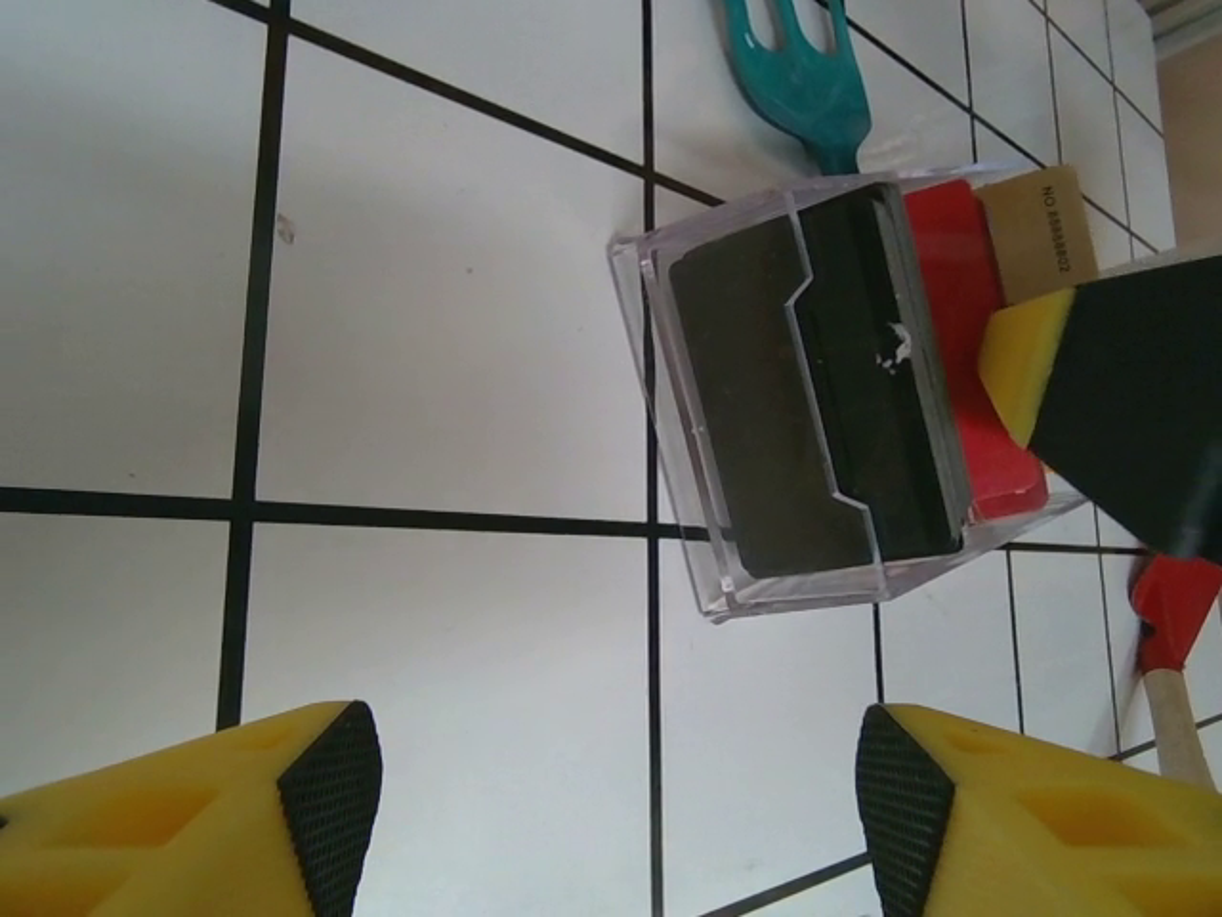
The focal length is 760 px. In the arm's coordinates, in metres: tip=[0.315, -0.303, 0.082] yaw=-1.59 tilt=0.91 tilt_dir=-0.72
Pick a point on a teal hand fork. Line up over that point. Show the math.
Teal hand fork: pixel (808, 90)
Going straight down, the gripper lands at: (380, 686)
Offset right in the picture: about 0.135 m
Offset up in the picture: about 0.189 m
Picture right, in the arm's axes = (cos(yaw), sin(yaw)) = (cos(-1.59), sin(-1.59)) = (-0.019, -1.000)
Picture up, in the arm's axes = (-sin(yaw), cos(yaw)) = (1.000, -0.019)
Move = offset right * picture right + offset up * picture up = 0.135 * (-0.019, -1.000) + 0.189 * (1.000, -0.019) = (0.186, -0.139) m
Goal = tip + move = (0.315, -0.303) + (0.186, -0.139) = (0.501, -0.442) m
Distance to move = sqrt(0.186^2 + (-0.139)^2) = 0.232 m
Lined up to begin with (within 0.02 m)? 0.232 >= 0.02, so no
